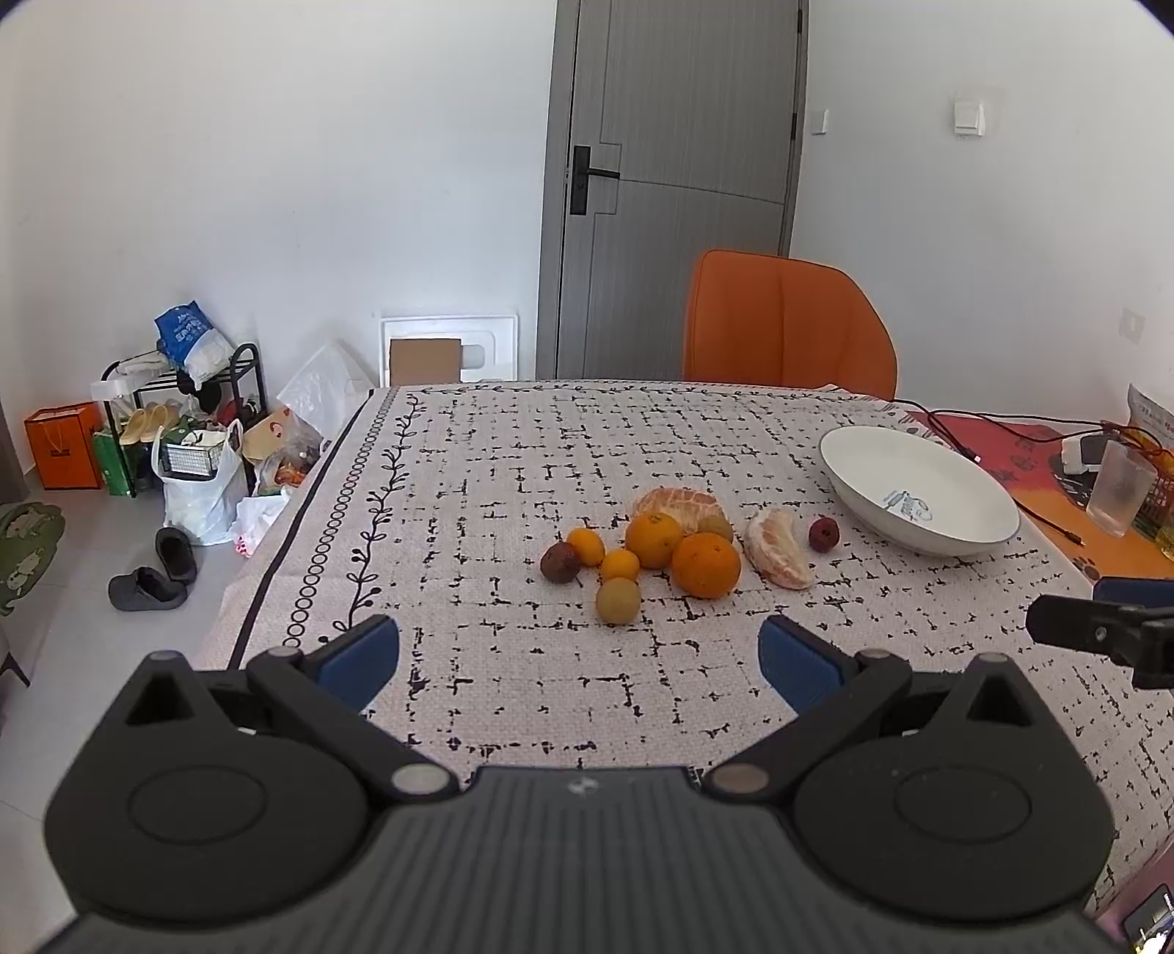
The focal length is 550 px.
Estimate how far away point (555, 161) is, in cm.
148.9
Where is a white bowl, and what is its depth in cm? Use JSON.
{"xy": [927, 498], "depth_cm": 44.4}
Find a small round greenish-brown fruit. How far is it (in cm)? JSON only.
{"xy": [617, 601], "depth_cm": 29.9}
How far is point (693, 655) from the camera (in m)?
0.283
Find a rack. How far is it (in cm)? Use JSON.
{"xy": [246, 359], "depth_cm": 157.6}
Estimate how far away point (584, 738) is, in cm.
23.3
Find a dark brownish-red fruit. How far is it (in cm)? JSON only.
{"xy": [825, 531], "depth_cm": 37.0}
